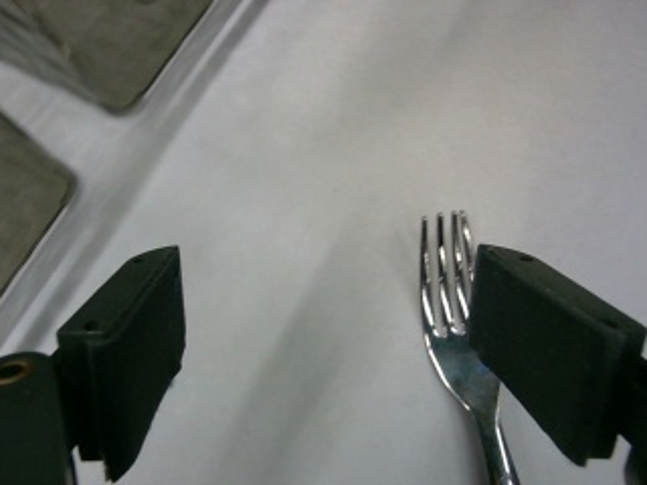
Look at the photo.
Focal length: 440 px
What's the camera depth reading for the point at [112, 350]?
1. 4.5 inches 2. 2.5 inches 3. 8.3 inches 4. 1.3 inches
-> 2
Checking: how far is the fork at pixel [453, 304] from my camera right now?
1. 9.5 inches 2. 6.3 inches 3. 14.3 inches 4. 4.2 inches
-> 2
Can you estimate how far the point at [203, 443] is from the fork at pixel [453, 304]?
1. 1.8 inches 2. 3.9 inches
-> 2
Say the depth of the point at [579, 176].
1. 6.9 inches 2. 4.1 inches 3. 11.5 inches
-> 1
Say whether the point at [203, 443] sits closer to the lens than the point at [433, 104] does.
1. No 2. Yes
-> 2
Pick the nearer of the point at [267, 229] and the point at [221, 433].
1. the point at [221, 433] 2. the point at [267, 229]
-> 1
